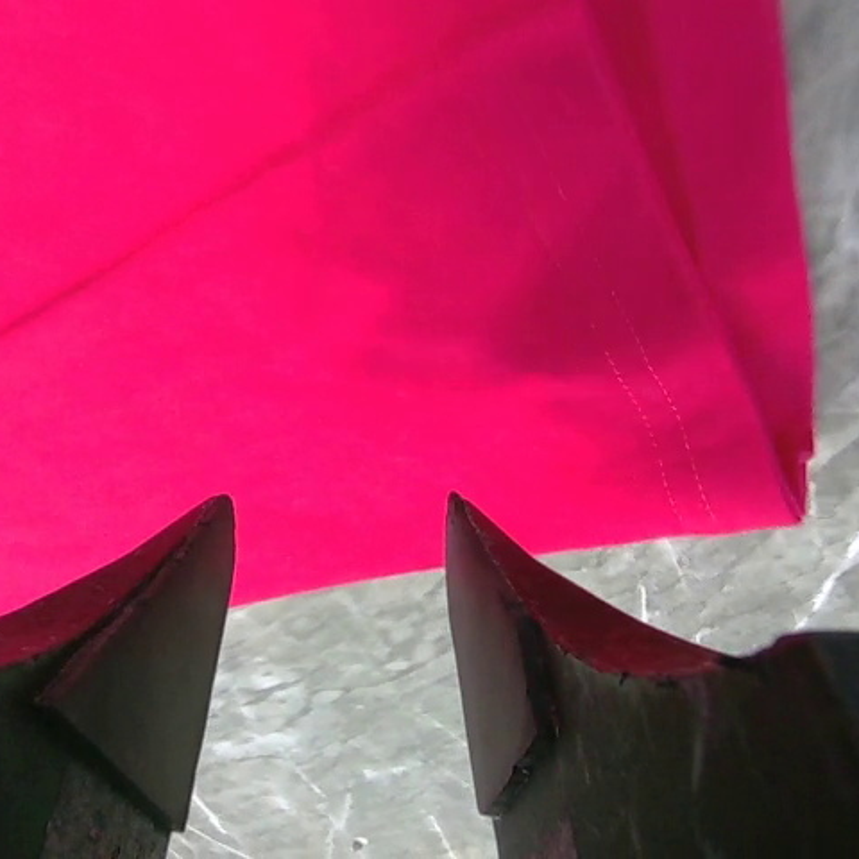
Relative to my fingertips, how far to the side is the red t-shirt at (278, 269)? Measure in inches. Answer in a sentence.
Measured left/right from the fingertips, the red t-shirt at (278, 269) sits 0.6 inches left.

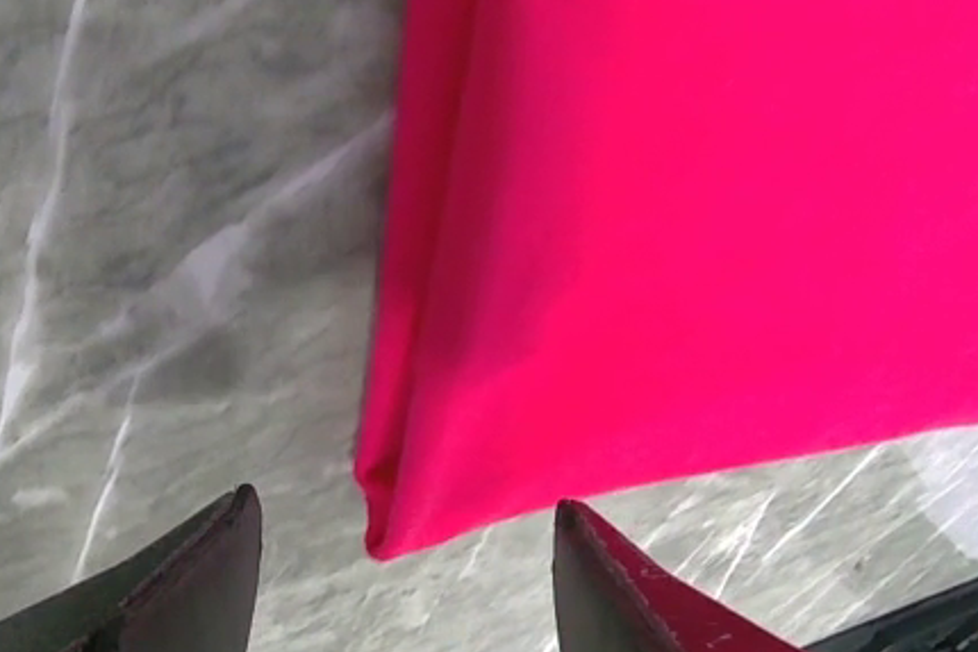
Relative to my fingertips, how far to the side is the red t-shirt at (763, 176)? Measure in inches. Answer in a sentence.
Measured left/right from the fingertips, the red t-shirt at (763, 176) sits 2.6 inches right.

